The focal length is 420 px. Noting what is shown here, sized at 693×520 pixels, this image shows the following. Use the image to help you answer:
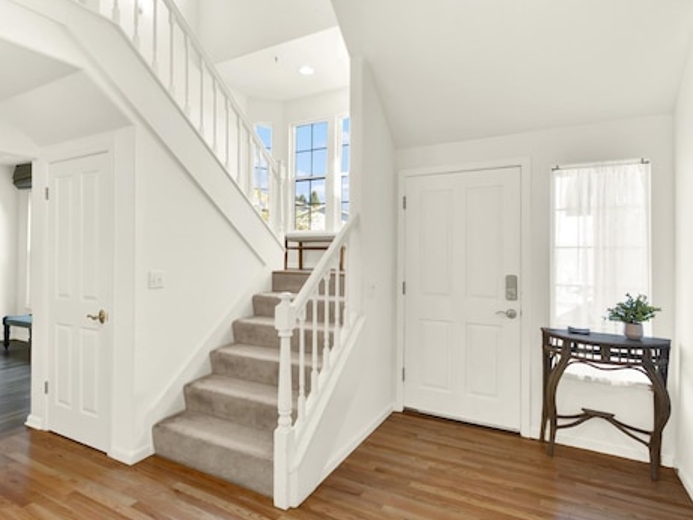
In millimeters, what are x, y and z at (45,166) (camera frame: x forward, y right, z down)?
(3204, -2341, -730)

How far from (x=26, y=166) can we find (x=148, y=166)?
488cm

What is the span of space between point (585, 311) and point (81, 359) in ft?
11.9

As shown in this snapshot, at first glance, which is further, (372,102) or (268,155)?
(268,155)

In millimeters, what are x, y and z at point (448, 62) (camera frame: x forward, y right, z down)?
(3024, 723, -1408)

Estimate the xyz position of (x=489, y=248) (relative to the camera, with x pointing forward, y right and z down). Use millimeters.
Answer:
(3362, 1126, -89)

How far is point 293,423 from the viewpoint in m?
2.51

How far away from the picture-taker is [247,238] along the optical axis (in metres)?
3.57

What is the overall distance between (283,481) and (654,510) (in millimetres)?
1990

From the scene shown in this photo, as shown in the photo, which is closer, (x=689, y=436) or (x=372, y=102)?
(x=689, y=436)

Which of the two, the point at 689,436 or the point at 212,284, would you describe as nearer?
the point at 689,436

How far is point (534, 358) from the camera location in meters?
3.20

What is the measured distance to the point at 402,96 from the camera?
331cm

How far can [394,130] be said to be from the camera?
11.7 feet

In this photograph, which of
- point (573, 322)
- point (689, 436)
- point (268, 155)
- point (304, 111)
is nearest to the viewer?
point (689, 436)

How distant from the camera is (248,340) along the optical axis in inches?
132

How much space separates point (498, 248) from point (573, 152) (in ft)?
2.85

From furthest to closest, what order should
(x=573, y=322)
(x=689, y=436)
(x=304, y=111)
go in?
1. (x=304, y=111)
2. (x=573, y=322)
3. (x=689, y=436)

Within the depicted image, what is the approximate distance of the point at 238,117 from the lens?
3879mm

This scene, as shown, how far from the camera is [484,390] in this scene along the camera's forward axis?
3363mm

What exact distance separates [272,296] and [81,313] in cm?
140

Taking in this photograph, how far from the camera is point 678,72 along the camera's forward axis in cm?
267

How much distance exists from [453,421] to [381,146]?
2320 millimetres
